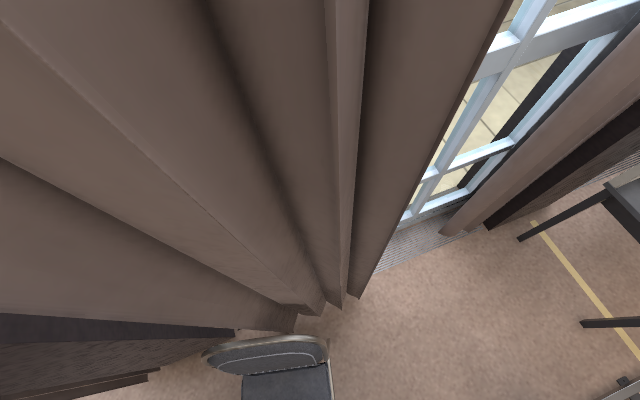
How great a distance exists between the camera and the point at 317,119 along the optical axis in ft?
0.723

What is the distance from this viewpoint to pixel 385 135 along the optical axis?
0.350 metres

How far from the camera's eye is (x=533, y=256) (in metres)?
1.882

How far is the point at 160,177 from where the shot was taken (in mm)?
207

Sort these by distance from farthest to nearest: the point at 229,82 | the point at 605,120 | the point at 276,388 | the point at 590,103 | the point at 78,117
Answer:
1. the point at 276,388
2. the point at 605,120
3. the point at 590,103
4. the point at 229,82
5. the point at 78,117

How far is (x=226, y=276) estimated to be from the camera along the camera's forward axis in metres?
0.637

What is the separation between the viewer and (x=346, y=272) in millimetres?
1086

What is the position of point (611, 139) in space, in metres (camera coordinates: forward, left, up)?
(1.070, -1.123, 0.233)

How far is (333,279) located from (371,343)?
1.089 m

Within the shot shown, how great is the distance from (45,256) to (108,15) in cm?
25.2

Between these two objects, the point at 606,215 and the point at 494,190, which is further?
the point at 606,215

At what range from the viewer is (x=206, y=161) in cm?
22.9

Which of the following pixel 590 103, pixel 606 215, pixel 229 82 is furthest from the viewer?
pixel 606 215

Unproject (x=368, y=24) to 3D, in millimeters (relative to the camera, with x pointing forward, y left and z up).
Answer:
(241, -42, 152)

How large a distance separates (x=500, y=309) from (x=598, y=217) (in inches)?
40.55

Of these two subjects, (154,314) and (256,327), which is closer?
(154,314)

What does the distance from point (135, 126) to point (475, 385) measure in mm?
2068

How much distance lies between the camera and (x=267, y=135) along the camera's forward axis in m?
0.283

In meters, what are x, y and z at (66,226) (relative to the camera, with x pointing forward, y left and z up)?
(0.270, 0.247, -0.026)

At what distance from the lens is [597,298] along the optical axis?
5.727 ft

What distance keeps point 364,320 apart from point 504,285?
946 mm

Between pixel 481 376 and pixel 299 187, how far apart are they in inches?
74.41

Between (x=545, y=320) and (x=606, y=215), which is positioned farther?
(x=606, y=215)
